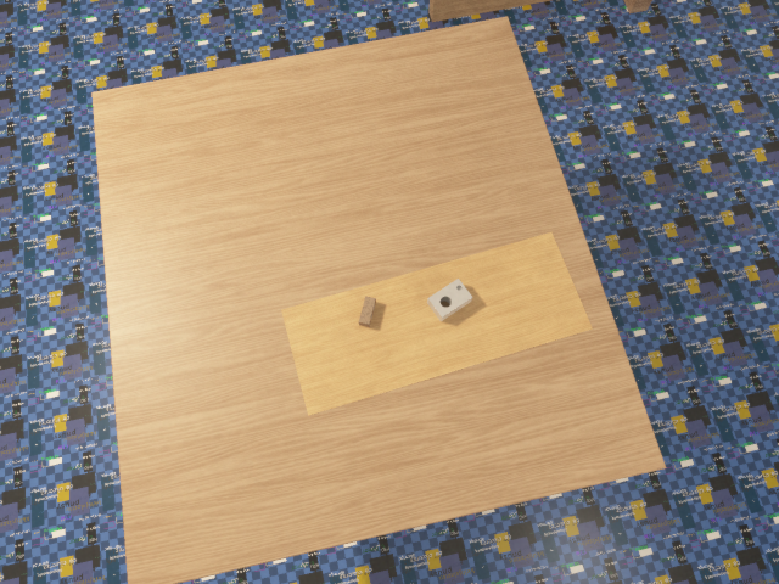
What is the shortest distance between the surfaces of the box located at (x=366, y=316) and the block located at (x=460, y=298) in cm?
10 centimeters
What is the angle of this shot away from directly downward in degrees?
18°
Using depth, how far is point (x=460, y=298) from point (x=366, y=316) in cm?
18 centimeters
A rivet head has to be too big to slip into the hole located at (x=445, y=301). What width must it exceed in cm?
2 centimeters
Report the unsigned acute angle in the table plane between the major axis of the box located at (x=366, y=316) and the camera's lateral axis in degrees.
77°
